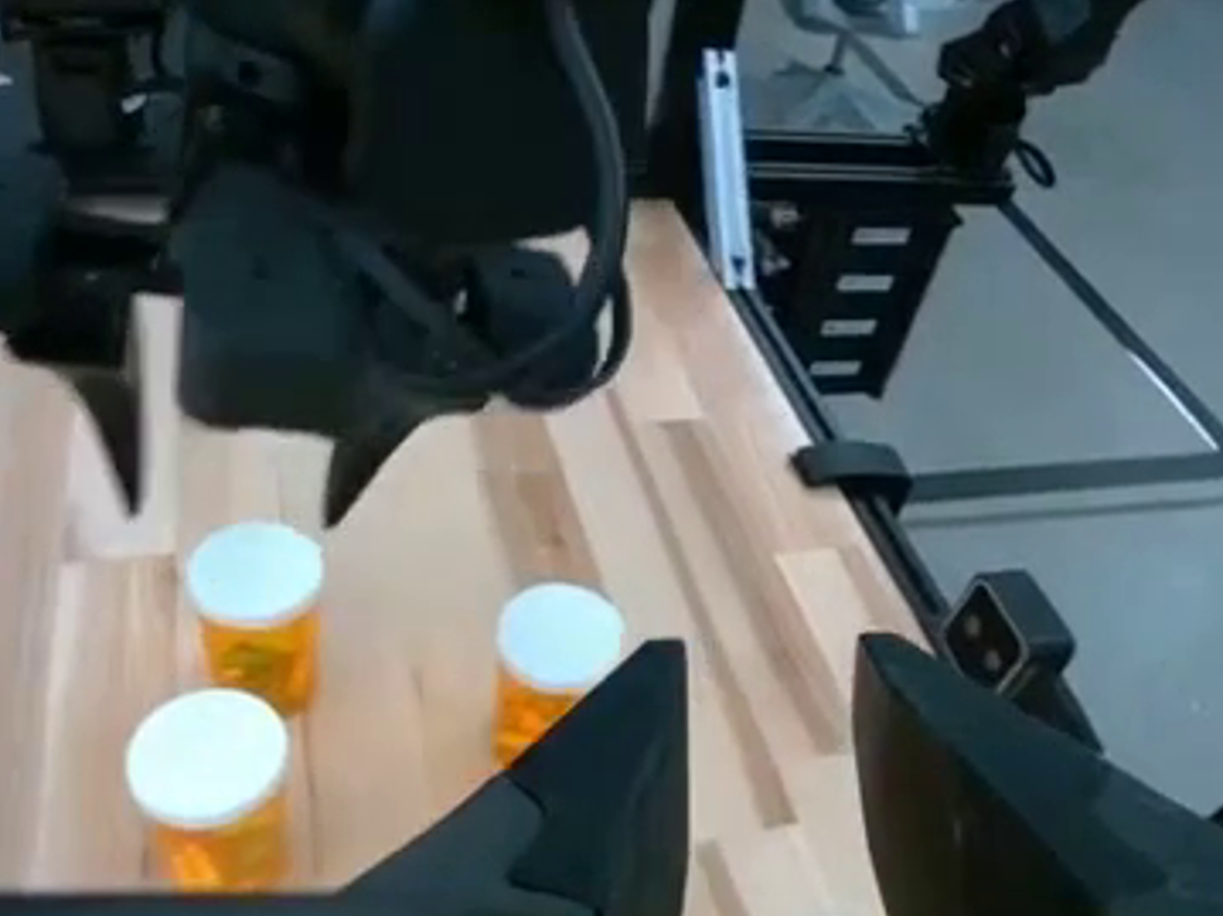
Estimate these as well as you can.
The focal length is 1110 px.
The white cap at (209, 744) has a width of 1.8 inches.
